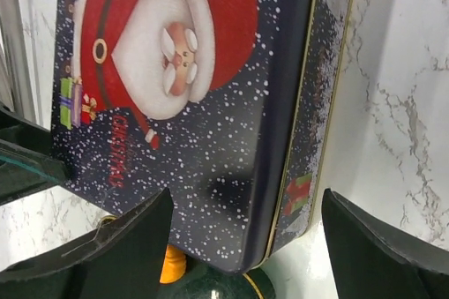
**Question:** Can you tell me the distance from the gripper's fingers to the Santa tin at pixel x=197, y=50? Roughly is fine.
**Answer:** 0.07 metres

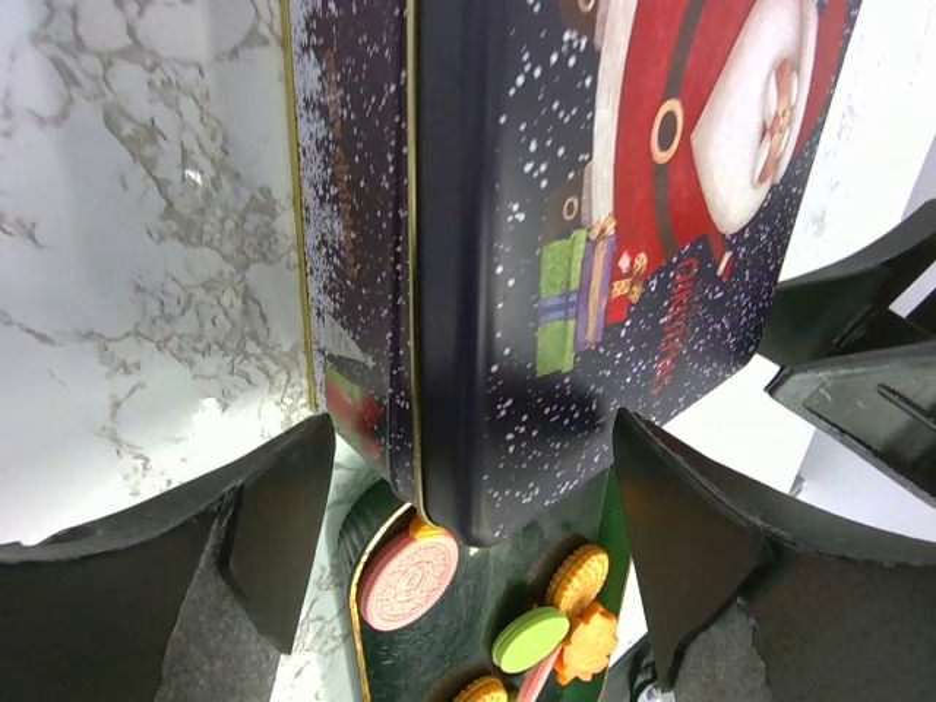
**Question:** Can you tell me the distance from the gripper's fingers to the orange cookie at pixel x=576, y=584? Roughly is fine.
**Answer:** 0.21 metres

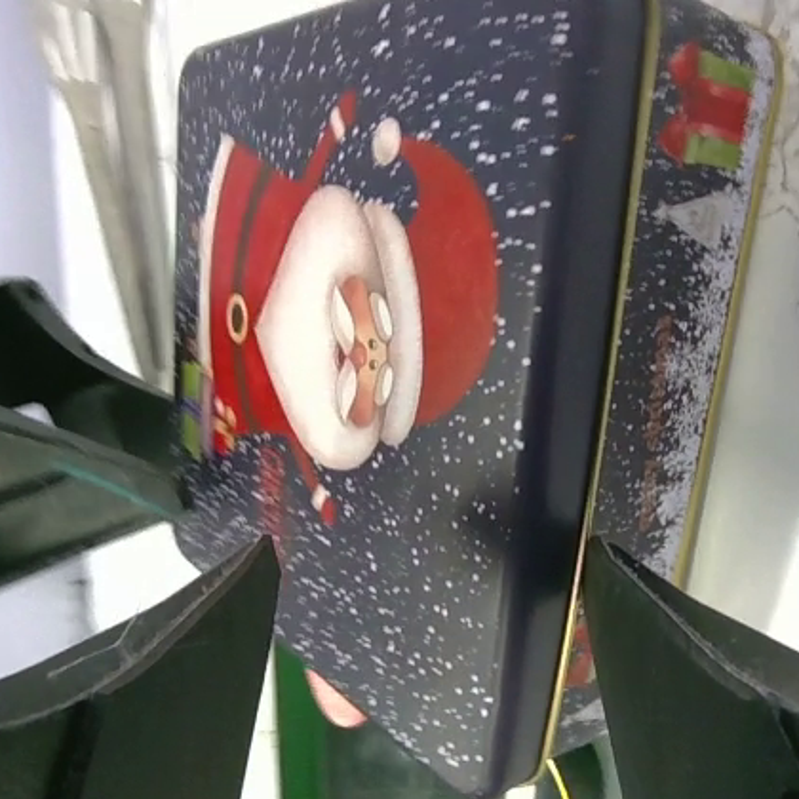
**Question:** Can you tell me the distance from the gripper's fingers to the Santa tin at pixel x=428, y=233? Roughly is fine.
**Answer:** 0.06 metres

